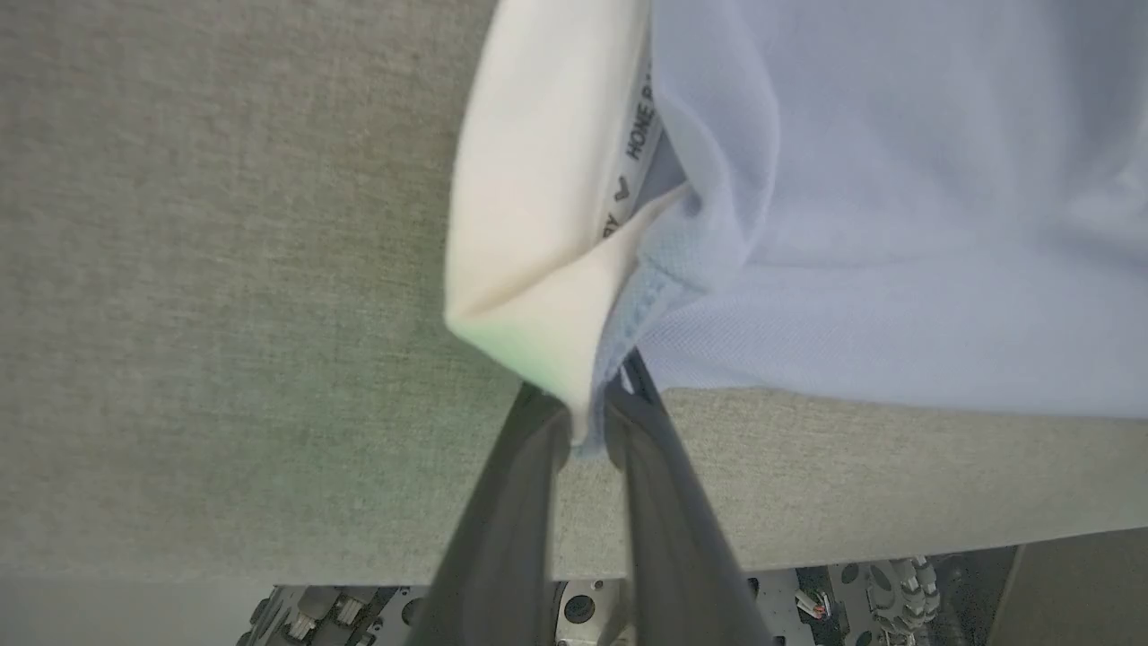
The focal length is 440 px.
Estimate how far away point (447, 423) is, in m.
0.12
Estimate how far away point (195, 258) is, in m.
0.09
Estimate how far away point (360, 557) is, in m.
0.13
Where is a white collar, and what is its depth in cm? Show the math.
Position in the image: (530, 225)
Edges: (452, 185), (642, 229)
Size in the image = sqrt((642 - 452)^2 + (229 - 185)^2) = 195 px
True size: about 4.2 cm
Depth = focal length * true size / size in the image = 440 * 4.2 / 195 = 9.5 cm
